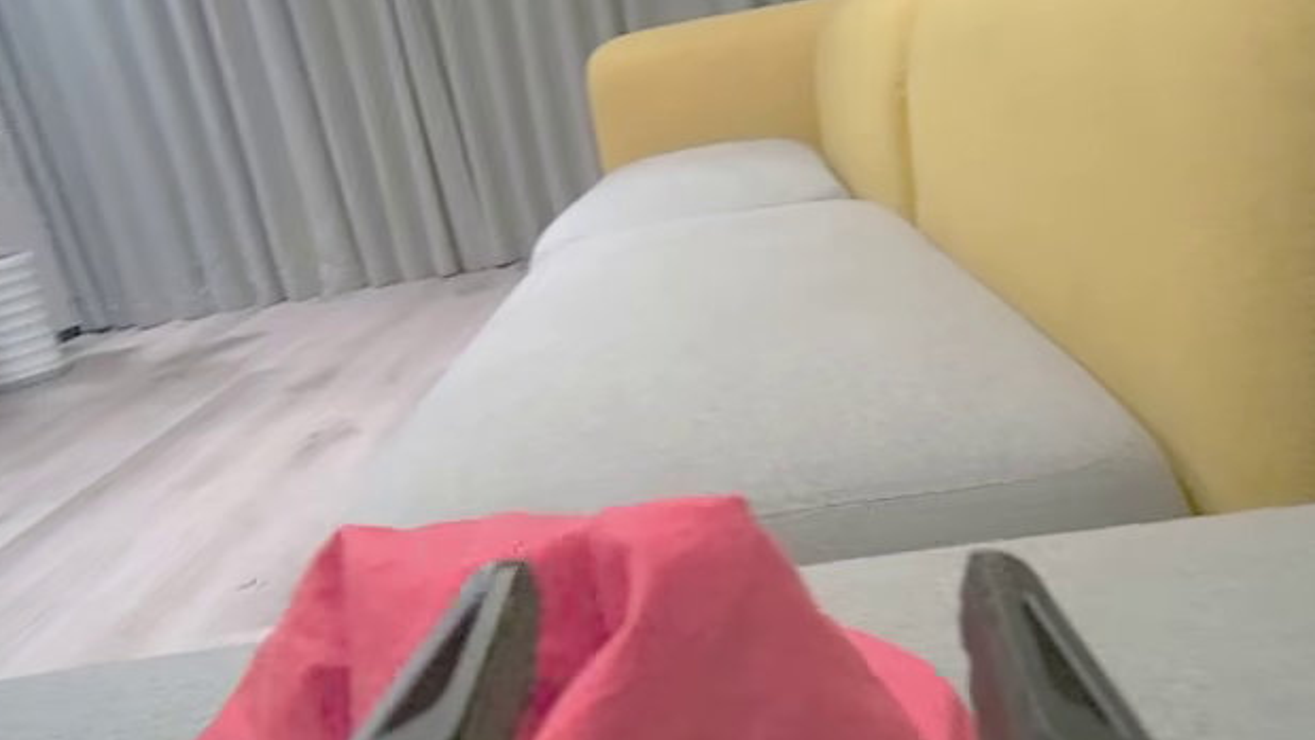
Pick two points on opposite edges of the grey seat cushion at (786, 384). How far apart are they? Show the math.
Physical size ≈ 50.5 cm
Opposite edges: (394, 434), (1059, 351)
Apparent size = sqrt((1059 - 394)^2 + (434 - 351)^2) = 670 px
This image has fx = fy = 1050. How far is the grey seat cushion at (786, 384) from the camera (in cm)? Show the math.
Depth = focal length * physical size / apparent size = 1050 * 50.5 / 670 = 79.1 cm
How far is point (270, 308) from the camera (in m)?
3.652
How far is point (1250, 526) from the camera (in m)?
0.440
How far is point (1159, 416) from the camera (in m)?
0.677
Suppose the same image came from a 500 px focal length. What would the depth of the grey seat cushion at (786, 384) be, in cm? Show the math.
Depth = focal length * physical size / apparent size = 500 * 50.5 / 670 = 37.7 cm
